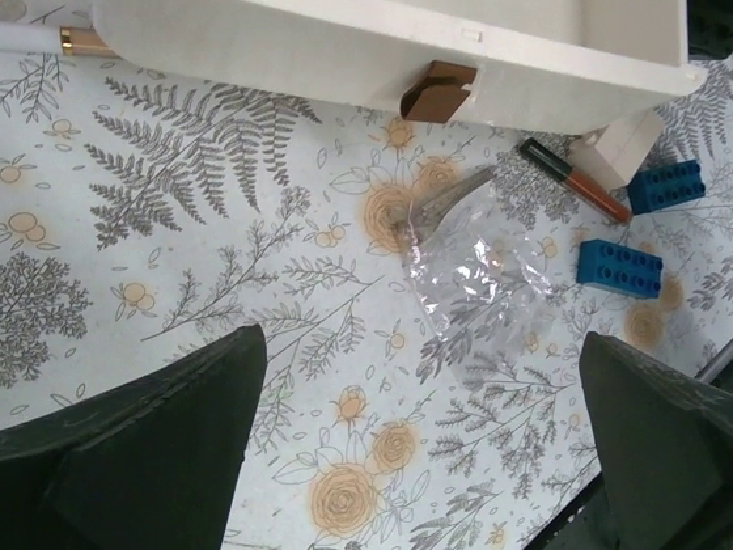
Input: How far does pixel (148, 499) lie from the point of view of this shot?
a: 5 in
b: 4 in
Output: b
Input: Quick one: pixel (191, 434) nearer the lens than pixel (549, 18)?
a: Yes
b: No
Output: a
Input: What's the camera's distance to pixel (221, 348)?
a: 2 in
b: 5 in
Output: b
Input: i need the depth for pixel (58, 519)
a: 4 in
b: 3 in
c: 8 in
d: 6 in
Output: b
Input: Give me the depth of pixel (386, 363).
a: 21 in
b: 14 in
Output: b
Input: What distance separates pixel (58, 519) from pixel (148, 499)?
Output: 1 in
Input: If you stretched a string from pixel (221, 348) straight to pixel (549, 18), how long would it be?
a: 11 in
b: 18 in
c: 46 in
d: 28 in
Output: a
Input: Kindly provide the distance between pixel (191, 434) and pixel (255, 199).
a: 6 in
b: 9 in
c: 4 in
Output: b
